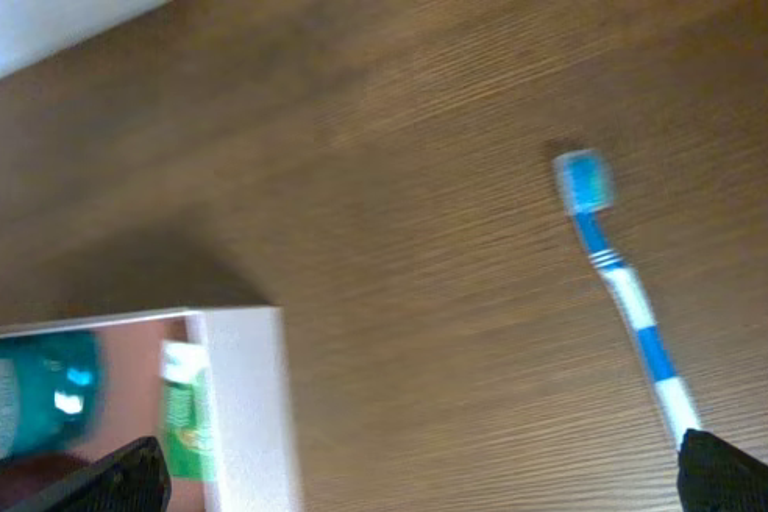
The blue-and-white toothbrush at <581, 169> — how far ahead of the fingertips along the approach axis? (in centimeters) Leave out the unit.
22.8
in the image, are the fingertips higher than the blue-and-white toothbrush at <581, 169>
no
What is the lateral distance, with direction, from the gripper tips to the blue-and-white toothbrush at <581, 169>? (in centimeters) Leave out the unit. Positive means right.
10.0
